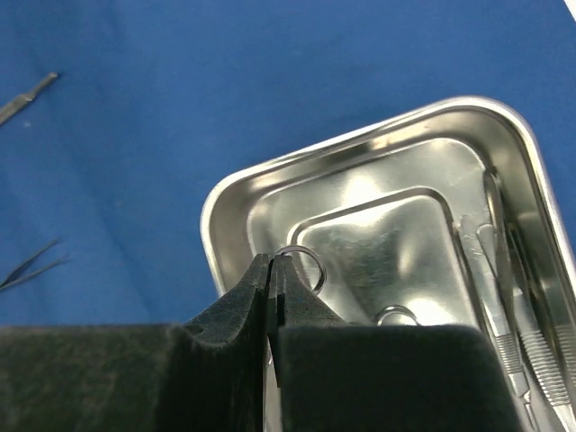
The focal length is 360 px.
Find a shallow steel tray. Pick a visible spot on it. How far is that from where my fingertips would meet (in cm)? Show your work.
Where the fingertips would meet: pixel (273, 261), depth: about 14.9 cm
Shallow steel tray: pixel (376, 197), depth: about 20.5 cm
Ahead = object depth - fingertip depth = 20.5 - 14.9 = 5.6 cm
Right of the fingertips: about 5.7 cm
Down from the fingertips: about -3.0 cm
Straight-line distance = sqrt(ahead^2 + right^2 + down^2) = sqrt(5.6^2 + 5.7^2 + (-3.0)^2) = 8.5 cm
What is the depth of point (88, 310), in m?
0.250
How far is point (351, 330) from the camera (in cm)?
3.4
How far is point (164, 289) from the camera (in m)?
0.238
